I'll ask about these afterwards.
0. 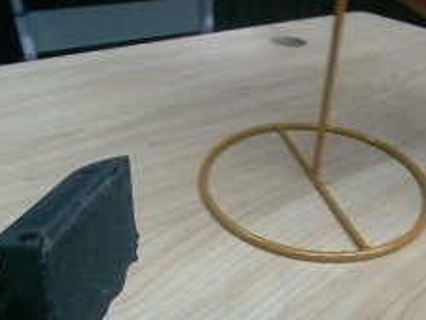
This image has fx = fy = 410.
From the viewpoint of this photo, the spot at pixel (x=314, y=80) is 45.1 cm away.
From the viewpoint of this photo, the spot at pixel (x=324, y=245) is 23.0 cm away.
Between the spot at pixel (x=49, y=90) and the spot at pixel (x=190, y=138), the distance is 18.0 cm.
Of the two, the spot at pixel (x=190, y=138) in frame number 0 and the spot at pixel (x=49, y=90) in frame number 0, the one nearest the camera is the spot at pixel (x=190, y=138) in frame number 0.
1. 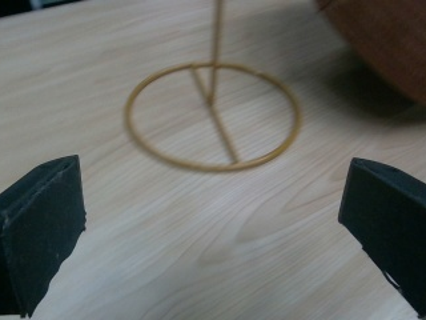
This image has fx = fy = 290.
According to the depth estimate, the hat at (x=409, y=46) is 23.3 cm from the camera.
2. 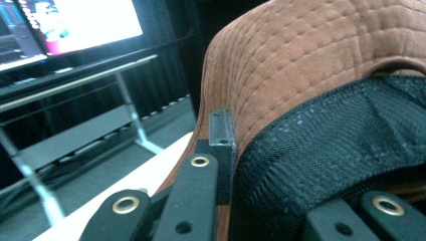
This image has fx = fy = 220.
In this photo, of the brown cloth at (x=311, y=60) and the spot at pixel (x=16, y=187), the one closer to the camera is the brown cloth at (x=311, y=60).
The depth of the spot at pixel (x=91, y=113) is 186.5 cm.
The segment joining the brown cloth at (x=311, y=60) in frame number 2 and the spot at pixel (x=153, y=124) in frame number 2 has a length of 227.0 cm.
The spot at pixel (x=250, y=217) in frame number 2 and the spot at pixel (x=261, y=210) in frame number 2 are 0.7 cm apart.
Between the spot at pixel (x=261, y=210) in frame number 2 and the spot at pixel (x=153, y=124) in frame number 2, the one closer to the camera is the spot at pixel (x=261, y=210) in frame number 2.
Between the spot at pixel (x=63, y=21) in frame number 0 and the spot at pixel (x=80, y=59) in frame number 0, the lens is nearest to the spot at pixel (x=80, y=59) in frame number 0.
